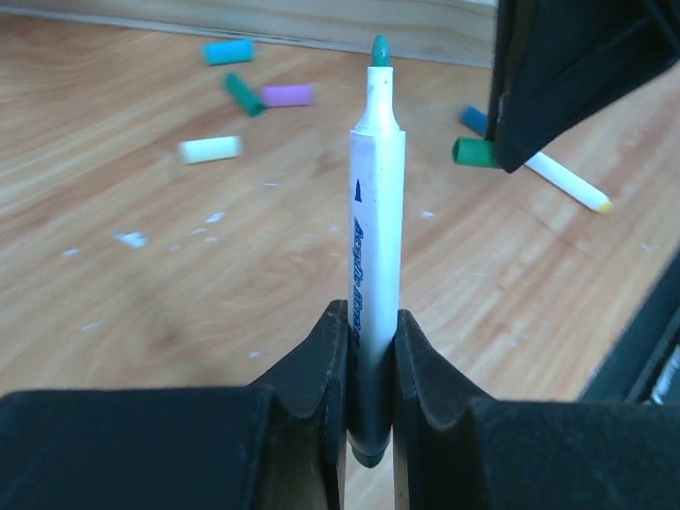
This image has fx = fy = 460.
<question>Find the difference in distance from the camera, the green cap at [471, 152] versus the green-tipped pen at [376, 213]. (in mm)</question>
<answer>109</answer>
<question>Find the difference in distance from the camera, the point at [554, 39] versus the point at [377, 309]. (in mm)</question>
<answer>61</answer>
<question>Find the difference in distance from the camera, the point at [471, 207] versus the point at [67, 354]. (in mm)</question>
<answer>78</answer>
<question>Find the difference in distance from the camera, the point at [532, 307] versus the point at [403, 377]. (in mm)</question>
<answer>181</answer>
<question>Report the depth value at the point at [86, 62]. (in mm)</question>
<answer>282</answer>
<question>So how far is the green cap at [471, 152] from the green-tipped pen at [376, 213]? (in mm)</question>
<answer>127</answer>
